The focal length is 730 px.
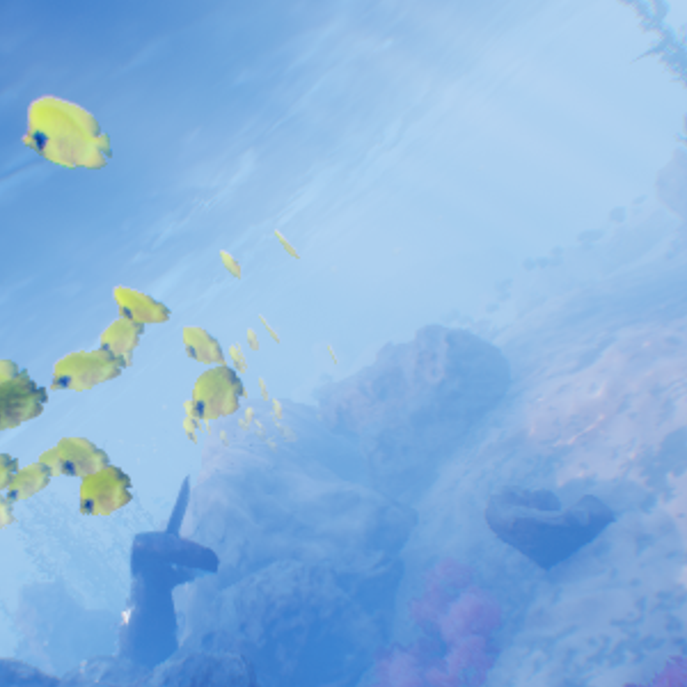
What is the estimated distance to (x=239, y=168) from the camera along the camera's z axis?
99.9 ft

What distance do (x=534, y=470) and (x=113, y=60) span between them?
1302 cm

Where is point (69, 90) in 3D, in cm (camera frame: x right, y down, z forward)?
(-608, -548, 1628)

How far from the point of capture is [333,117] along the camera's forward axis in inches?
1357

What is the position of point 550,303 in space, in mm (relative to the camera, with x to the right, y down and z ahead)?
(6720, -1073, 27597)

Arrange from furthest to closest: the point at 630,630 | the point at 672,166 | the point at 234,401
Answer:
the point at 672,166
the point at 630,630
the point at 234,401

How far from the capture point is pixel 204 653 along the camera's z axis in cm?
1175

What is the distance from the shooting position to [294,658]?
51.4 feet

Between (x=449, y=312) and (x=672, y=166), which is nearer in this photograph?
(x=672, y=166)

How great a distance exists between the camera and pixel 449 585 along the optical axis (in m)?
16.3

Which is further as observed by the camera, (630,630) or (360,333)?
(360,333)

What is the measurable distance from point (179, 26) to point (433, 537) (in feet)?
44.1

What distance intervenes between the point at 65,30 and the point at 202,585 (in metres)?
13.0

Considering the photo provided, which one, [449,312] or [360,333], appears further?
[360,333]

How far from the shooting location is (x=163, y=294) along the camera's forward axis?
3964cm

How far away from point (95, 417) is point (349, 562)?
159 feet

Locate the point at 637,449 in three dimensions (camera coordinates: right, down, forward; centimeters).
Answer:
(539, 217, 1520)

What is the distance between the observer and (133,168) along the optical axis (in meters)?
22.5

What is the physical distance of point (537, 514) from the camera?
14.2m

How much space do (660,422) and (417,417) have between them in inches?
300

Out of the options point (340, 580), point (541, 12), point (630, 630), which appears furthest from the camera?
point (541, 12)

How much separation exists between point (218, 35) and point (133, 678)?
15646 millimetres

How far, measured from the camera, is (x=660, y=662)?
37.6ft
